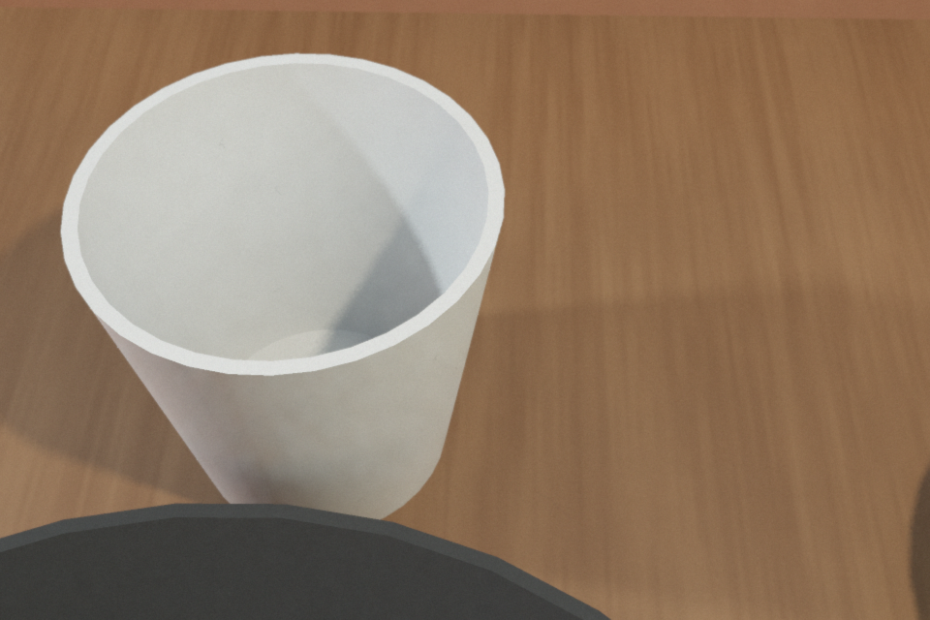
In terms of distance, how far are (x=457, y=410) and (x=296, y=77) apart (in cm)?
9.0

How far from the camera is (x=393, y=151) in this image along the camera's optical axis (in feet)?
0.886

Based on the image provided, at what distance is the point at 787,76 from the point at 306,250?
169 millimetres

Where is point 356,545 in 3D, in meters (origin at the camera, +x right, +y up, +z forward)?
(-0.020, -0.044, 0.232)

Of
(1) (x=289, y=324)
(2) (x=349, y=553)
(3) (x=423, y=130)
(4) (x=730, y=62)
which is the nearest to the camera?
(2) (x=349, y=553)

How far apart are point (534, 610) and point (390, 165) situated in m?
0.104

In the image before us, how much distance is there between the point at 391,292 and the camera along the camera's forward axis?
29.8cm

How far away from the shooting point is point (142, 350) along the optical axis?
21.6 centimetres

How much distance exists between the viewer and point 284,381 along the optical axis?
0.700ft

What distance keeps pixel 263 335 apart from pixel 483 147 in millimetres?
91

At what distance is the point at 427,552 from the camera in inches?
9.01

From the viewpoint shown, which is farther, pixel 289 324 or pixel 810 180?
pixel 810 180

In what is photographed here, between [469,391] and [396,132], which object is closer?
[396,132]

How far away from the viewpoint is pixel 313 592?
23.8cm

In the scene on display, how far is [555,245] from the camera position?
0.335 m

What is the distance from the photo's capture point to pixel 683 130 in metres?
0.363

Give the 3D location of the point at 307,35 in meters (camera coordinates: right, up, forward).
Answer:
(-0.050, 0.087, 0.392)
